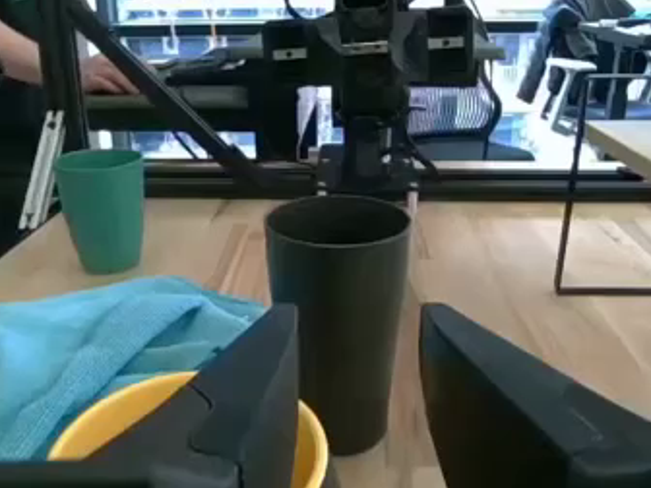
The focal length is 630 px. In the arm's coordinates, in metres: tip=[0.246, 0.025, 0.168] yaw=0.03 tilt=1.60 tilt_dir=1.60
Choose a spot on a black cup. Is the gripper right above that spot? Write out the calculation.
Black cup: pixel (330, 295)
Spot straight below the gripper: below the picture
Error right in the picture ≈ -0.001 m
Error up in the picture ≈ 0.182 m
Picture right, in the arm's axes = (cos(yaw), sin(yaw)) = (cos(0.03), sin(0.03)) = (1.000, 0.030)
Picture up, in the arm's axes = (-sin(yaw), cos(yaw)) = (-0.030, 1.000)
Move = error right * picture right + error up * picture up = -0.001 * (1.000, 0.030) + 0.182 * (-0.030, 1.000) = (-0.006, 0.182) m
Target = tip + move = (0.246, 0.025) + (-0.006, 0.182) = (0.240, 0.207) m
Distance to move = sqrt((-0.006)^2 + 0.182^2) = 0.182 m
Lined up (within 0.02 m)? 0.182 >= 0.02, so no
